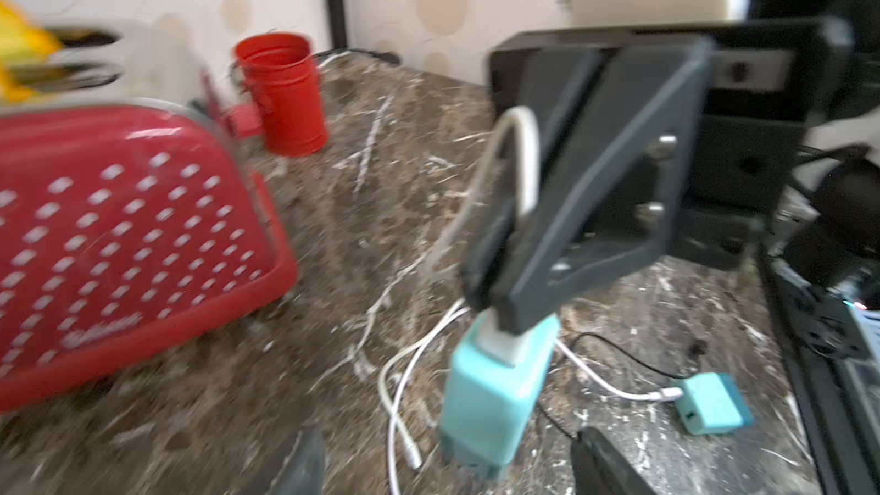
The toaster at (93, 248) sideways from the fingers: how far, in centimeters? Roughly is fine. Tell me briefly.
For the toaster at (93, 248): 22cm left.
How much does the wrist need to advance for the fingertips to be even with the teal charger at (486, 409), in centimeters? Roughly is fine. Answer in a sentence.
The teal charger at (486, 409) is 1cm ahead.
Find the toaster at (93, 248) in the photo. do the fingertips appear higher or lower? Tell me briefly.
In the photo, the fingertips appear lower than the toaster at (93, 248).
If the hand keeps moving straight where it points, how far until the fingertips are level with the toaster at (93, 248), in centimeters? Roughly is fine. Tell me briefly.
Around 14cm to go.
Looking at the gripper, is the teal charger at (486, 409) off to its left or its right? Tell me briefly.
Right, that's it.
